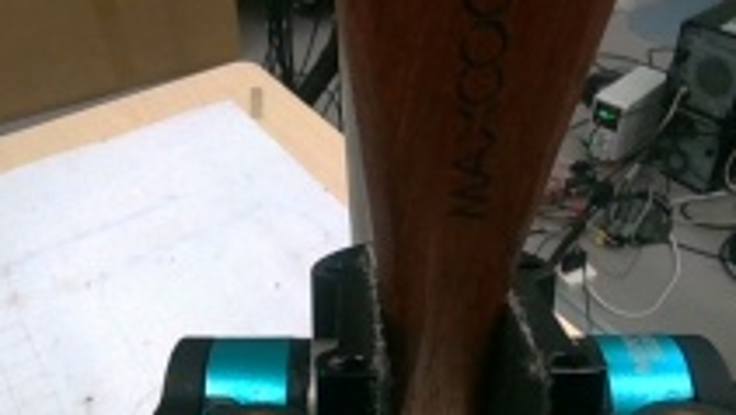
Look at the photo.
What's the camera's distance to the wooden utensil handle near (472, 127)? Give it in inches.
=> 2.7 in
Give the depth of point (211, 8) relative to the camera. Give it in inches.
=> 86.0 in
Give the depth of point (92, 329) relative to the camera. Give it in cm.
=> 53.1 cm
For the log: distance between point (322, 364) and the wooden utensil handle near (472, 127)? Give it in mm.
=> 29 mm
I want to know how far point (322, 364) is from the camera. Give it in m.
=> 0.078 m
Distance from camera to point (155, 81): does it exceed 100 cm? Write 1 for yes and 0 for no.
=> 1
